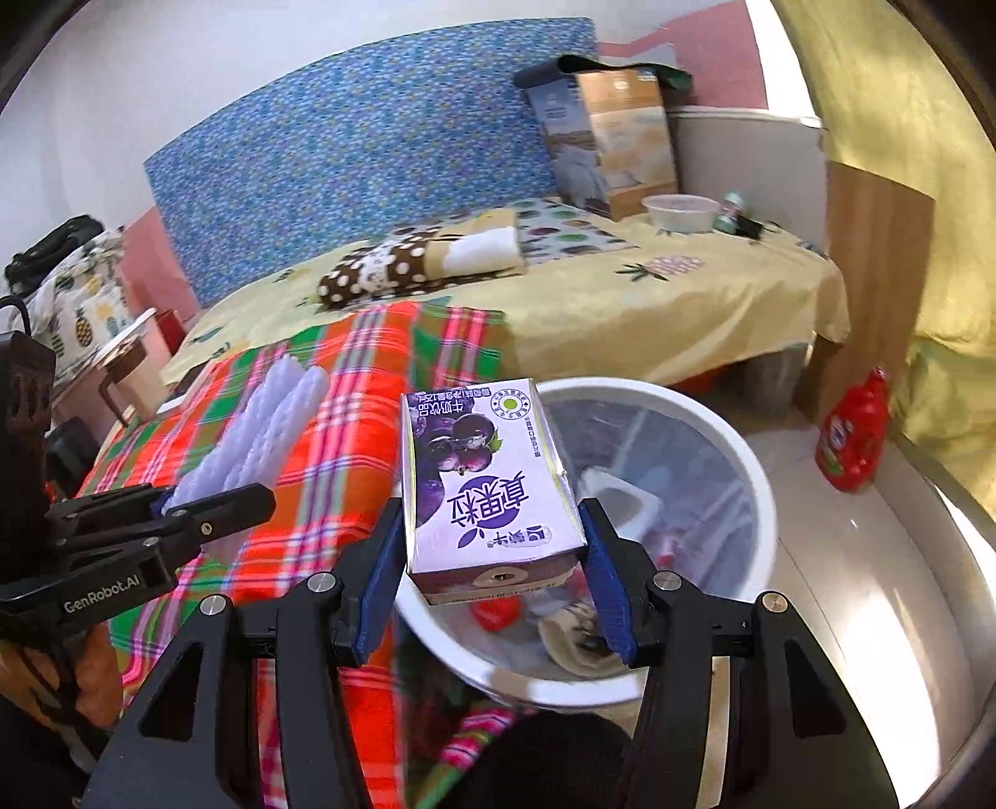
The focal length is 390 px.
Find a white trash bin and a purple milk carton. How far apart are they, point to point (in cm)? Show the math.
White trash bin: pixel (735, 436), depth: about 22.2 cm
Purple milk carton: pixel (486, 480), depth: about 11.5 cm
Difference in the image plane: about 17.0 cm
Depth difference = 22.2 - 11.5 = 10.7 cm
Straight-line distance = sqrt(difference in the image plane^2 + depth difference^2) = sqrt(17.0^2 + 10.7^2) = 20.1 cm
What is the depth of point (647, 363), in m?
0.63
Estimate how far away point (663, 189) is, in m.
1.00
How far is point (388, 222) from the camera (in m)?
1.32
